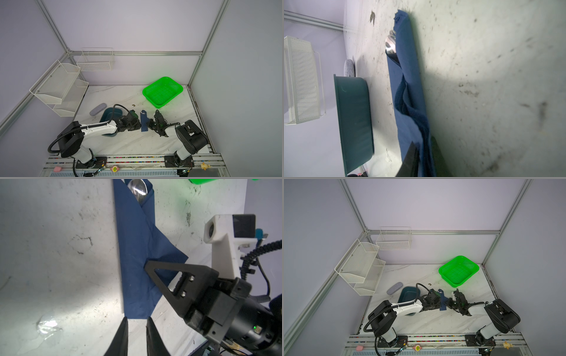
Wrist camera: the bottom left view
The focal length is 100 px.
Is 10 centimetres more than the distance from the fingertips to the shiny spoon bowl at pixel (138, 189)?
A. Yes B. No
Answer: B. No
